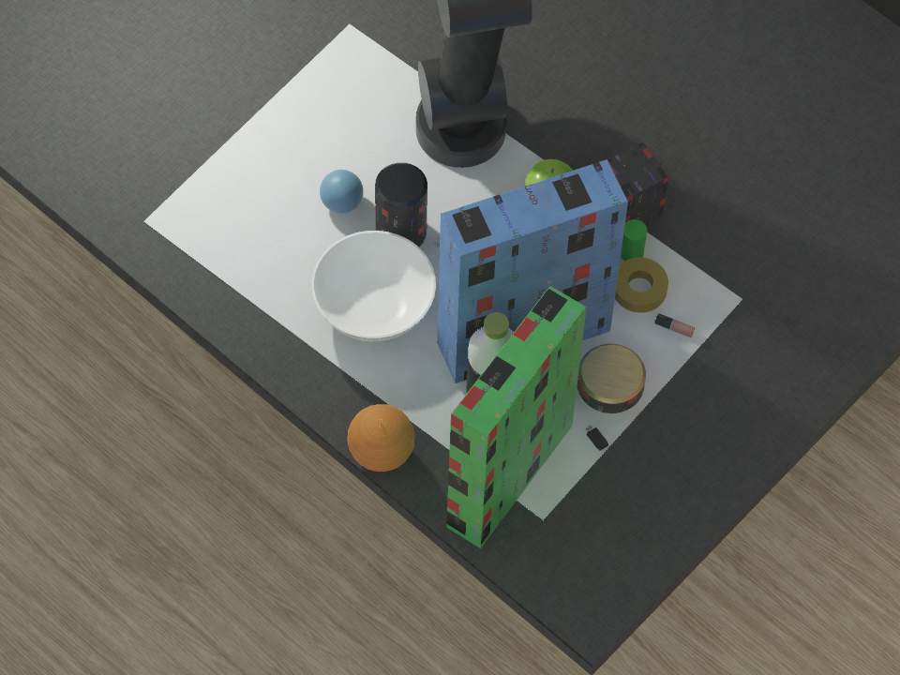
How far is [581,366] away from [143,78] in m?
0.73

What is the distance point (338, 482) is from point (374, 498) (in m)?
0.06

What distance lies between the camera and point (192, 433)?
4.22 metres

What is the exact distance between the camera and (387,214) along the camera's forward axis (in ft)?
11.71

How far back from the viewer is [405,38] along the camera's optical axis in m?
3.82

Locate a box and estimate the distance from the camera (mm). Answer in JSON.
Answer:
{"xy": [514, 416], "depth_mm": 3245}

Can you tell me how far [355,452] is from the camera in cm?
345.8

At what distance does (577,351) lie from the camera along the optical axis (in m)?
3.35

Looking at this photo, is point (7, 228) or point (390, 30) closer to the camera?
point (390, 30)

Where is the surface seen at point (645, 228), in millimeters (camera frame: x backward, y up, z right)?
(-3609, 139, 249)

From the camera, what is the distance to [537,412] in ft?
10.94

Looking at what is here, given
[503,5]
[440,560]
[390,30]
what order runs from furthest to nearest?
[440,560]
[390,30]
[503,5]

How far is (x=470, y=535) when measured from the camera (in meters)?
3.44

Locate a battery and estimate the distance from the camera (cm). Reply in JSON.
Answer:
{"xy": [674, 325], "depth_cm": 359.1}

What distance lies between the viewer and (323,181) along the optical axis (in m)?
3.65

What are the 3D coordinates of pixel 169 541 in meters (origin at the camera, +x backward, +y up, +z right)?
(-4.133, -0.297, -0.410)

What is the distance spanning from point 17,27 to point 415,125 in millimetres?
562

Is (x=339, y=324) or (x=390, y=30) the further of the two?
(x=390, y=30)

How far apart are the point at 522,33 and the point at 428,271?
0.42 meters
